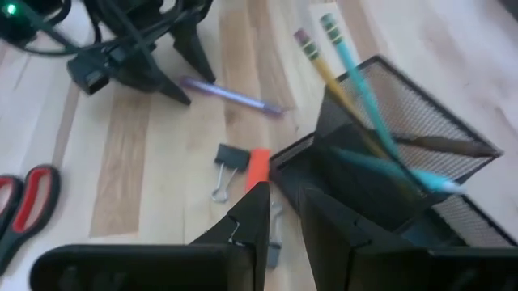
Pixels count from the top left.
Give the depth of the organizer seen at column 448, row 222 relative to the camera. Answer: Close to 0.227 metres.
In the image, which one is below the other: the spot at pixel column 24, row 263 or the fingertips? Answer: In the image, the spot at pixel column 24, row 263 is below the fingertips.
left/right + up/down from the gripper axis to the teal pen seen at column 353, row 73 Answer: Aligning the claw with the teal pen seen at column 353, row 73 in the end effector's frame takes 0.056 metres to the right and 0.039 metres up.
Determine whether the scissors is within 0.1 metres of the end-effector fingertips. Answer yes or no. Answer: no
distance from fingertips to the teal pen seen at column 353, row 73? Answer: Approximately 0.120 metres.
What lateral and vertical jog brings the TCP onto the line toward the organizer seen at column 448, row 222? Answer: Shift 0.155 metres to the right and 0.087 metres down.
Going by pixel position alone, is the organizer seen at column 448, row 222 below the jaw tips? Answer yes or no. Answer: Yes.
